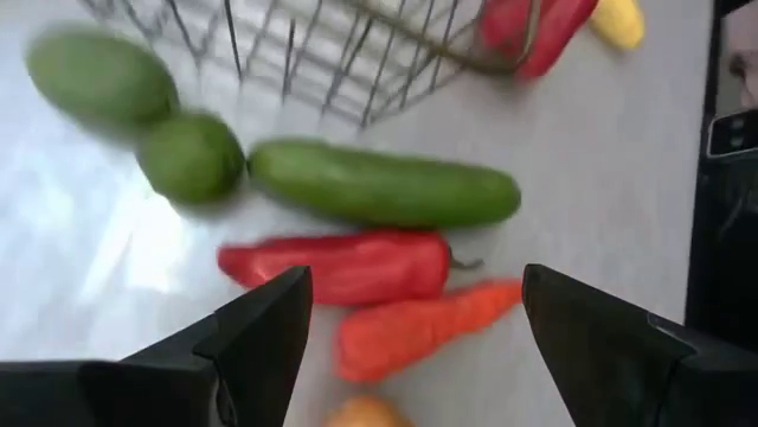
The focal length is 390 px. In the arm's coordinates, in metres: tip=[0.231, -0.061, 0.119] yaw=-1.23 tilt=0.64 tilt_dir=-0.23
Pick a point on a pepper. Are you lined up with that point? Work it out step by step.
Pepper: at (374, 267)
Going straight down, the gripper lands at: (335, 285)
Offset right in the picture ≈ 0.019 m
Offset up in the picture ≈ 0.009 m
Picture right, in the arm's axes = (cos(yaw), sin(yaw)) = (cos(-1.23), sin(-1.23)) = (0.334, -0.942)
Picture up, in the arm's axes = (-sin(yaw), cos(yaw)) = (0.942, 0.334)
Move = offset right × picture right + offset up × picture up = 0.019 × (0.334, -0.942) + 0.009 × (0.942, 0.334) = (0.015, -0.015) m
Target = tip + move = (0.231, -0.061) + (0.015, -0.015) = (0.246, -0.076) m
Distance to move = √(0.015² + (-0.015)²) = 0.021 m
Lined up (within 0.02 m)? 0.021 ≥ 0.02, so no
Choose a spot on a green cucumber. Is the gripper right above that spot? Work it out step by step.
Green cucumber: at (367, 187)
Going straight down, the gripper lands at: (335, 285)
Offset right in the picture ≈ 0.013 m
Offset up in the picture ≈ 0.049 m
Picture right, in the arm's axes = (cos(yaw), sin(yaw)) = (cos(-1.23), sin(-1.23)) = (0.334, -0.942)
Picture up, in the arm's axes = (-sin(yaw), cos(yaw)) = (0.942, 0.334)
Move = offset right × picture right + offset up × picture up = 0.013 × (0.334, -0.942) + 0.049 × (0.942, 0.334) = (0.050, 0.004) m
Target = tip + move = (0.231, -0.061) + (0.050, 0.004) = (0.281, -0.057) m
Distance to move = √(0.050² + 0.004²) = 0.050 m
Lined up (within 0.02 m)? 0.050 ≥ 0.02, so no
